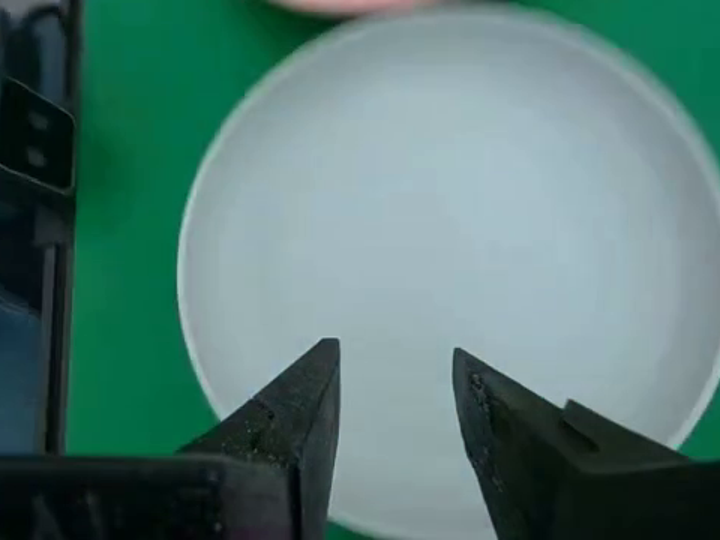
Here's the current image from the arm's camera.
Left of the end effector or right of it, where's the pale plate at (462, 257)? The answer is right.
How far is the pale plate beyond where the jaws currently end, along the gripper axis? The pale plate is 8.3 cm ahead.
